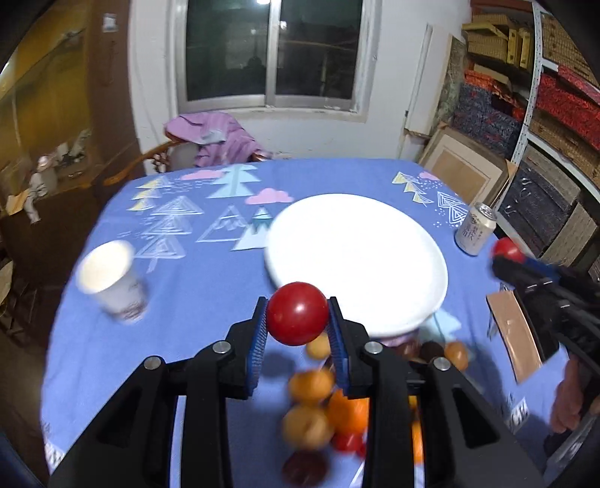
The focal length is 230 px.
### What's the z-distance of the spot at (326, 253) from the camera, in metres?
about 0.326 metres

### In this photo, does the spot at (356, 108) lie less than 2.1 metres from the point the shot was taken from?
yes

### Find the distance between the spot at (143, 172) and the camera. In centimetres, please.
about 105.3 centimetres

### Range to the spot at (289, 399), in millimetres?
about 188 millimetres

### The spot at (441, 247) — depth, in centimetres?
about 36.4 centimetres

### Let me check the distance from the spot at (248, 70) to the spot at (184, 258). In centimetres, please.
about 126.8 centimetres

